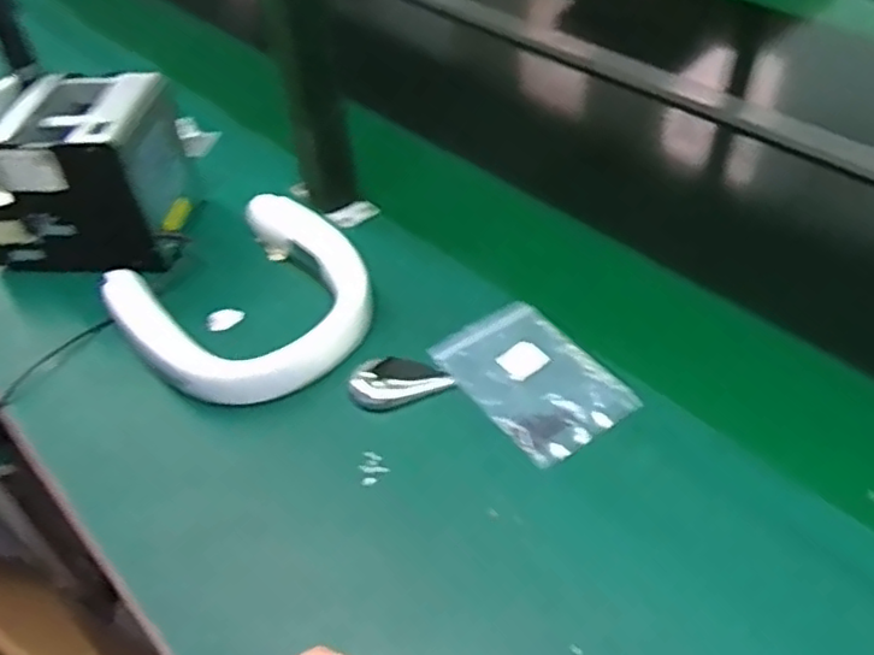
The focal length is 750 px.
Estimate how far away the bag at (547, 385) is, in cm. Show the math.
Edges: (473, 322), (591, 441)
Physical span ≈ 13.8 cm
Span in the image = sqrt((591 - 473)^2 + (441 - 322)^2) = 168 px
Distance = focal length * physical span / span in the image = 750 * 13.8 / 168 = 61.6 cm
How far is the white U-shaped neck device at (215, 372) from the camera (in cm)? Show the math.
Edges: (144, 360), (358, 251)
Physical span ≈ 21.1 cm
Span in the image = sqrt((358 - 144)^2 + (360 - 251)^2) = 240 px
Distance = focal length * physical span / span in the image = 750 * 21.1 / 240 = 65.9 cm
